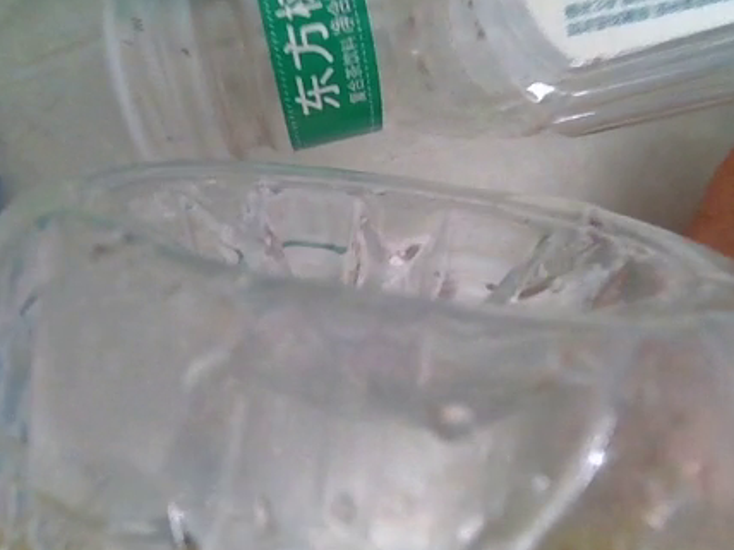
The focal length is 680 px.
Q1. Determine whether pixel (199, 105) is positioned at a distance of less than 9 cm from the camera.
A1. nope

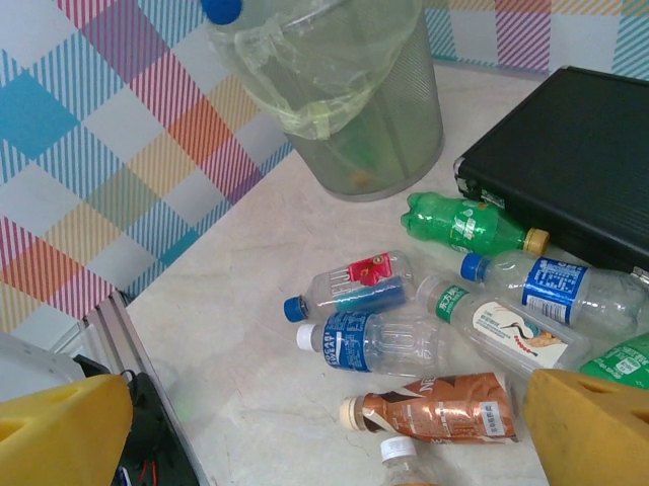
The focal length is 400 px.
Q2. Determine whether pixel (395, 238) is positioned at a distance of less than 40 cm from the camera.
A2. nope

